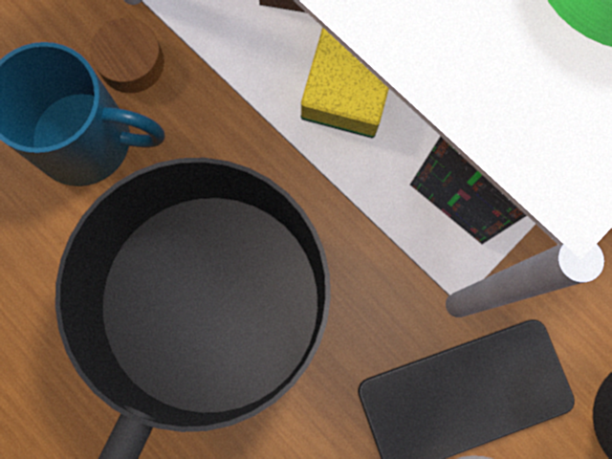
depth of the cylinder at x=127, y=55 = 54.4cm
camera range to the phone at x=467, y=394 = 51.7cm
the surface at x=235, y=337 to the phone at x=467, y=394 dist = 17.3cm
the pot at x=190, y=298 z-depth = 53.1cm
measured depth of the surface at x=116, y=197 = 46.4cm
